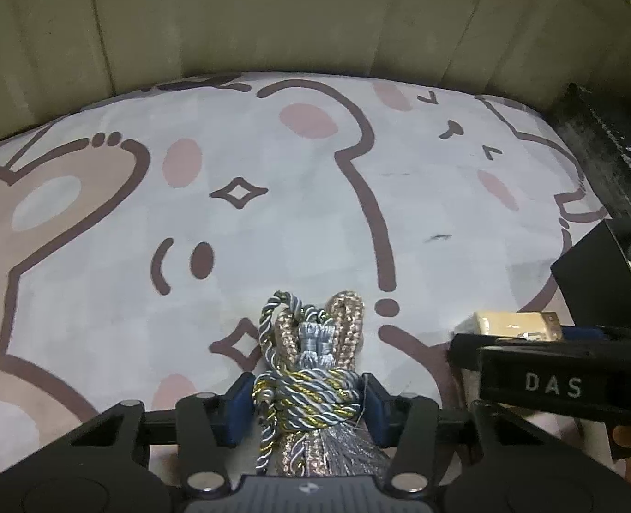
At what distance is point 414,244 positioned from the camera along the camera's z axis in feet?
0.723

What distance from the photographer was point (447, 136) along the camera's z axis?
0.297 metres

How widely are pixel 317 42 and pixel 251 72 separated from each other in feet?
0.223

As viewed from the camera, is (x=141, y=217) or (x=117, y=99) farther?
(x=117, y=99)

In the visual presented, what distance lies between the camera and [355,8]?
0.256 m

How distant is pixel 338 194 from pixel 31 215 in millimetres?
229

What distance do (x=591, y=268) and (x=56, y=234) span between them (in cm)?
38.4

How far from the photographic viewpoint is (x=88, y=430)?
0.068 metres

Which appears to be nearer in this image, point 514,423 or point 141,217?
point 514,423

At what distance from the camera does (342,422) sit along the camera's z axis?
0.122 metres

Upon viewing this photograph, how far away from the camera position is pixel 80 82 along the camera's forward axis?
236 mm

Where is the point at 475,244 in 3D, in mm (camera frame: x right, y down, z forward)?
(116, -12, 232)

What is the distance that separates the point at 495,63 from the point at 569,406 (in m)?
0.404

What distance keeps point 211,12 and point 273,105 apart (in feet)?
0.346

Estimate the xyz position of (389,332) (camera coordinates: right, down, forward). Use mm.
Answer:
(42, 42, 186)

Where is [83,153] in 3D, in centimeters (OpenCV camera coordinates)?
(-18.4, -9.0, 22.4)

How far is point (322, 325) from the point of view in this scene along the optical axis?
144mm

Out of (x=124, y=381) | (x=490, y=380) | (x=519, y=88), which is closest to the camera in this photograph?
(x=490, y=380)

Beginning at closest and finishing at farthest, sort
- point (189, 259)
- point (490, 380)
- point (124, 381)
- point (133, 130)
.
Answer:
point (490, 380) < point (124, 381) < point (189, 259) < point (133, 130)

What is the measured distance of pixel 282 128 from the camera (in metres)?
0.257

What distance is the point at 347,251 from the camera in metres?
0.209

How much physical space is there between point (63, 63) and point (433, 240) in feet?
1.136
